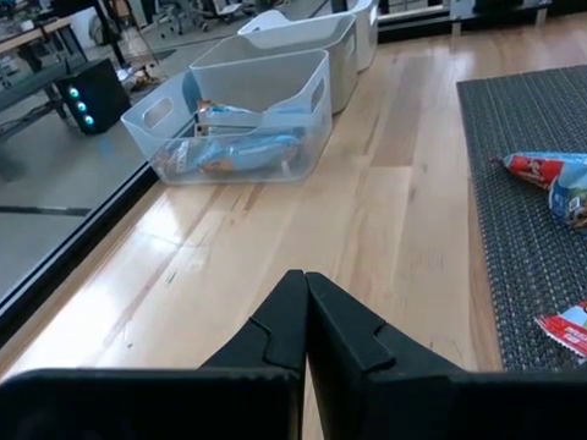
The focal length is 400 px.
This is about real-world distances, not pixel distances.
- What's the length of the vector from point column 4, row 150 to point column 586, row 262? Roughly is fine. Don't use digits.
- four hundred four centimetres
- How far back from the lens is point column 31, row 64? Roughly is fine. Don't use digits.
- two hundred seventy-nine centimetres
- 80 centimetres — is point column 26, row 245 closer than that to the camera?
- no
